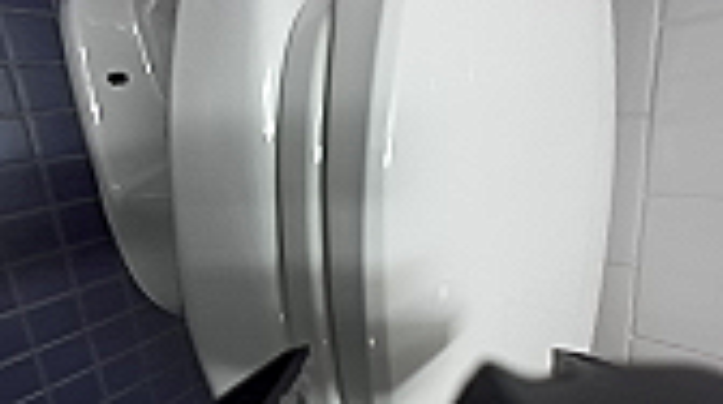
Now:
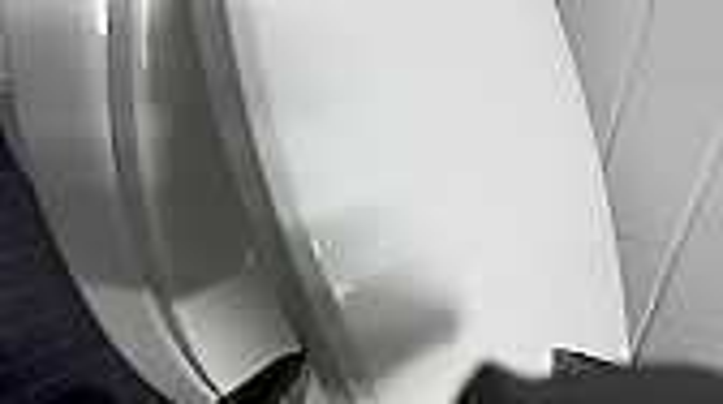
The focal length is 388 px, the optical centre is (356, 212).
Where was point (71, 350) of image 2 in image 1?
out of view
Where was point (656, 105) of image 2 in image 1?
out of view
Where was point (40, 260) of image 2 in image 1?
[151, 352]
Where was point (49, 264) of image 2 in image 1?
[158, 356]
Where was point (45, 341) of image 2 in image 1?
out of view
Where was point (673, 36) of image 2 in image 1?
out of view
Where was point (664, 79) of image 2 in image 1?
out of view
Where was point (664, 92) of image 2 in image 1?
out of view
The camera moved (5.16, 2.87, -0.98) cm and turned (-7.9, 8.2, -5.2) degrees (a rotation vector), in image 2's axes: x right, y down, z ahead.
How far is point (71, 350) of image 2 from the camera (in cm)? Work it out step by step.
Match in image 1: out of view, so can't triangulate
Depth by eye ≈ 57.8 cm
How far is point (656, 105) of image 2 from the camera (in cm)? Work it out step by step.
Match in image 1: out of view, so can't triangulate
Depth by eye ≈ 35.3 cm
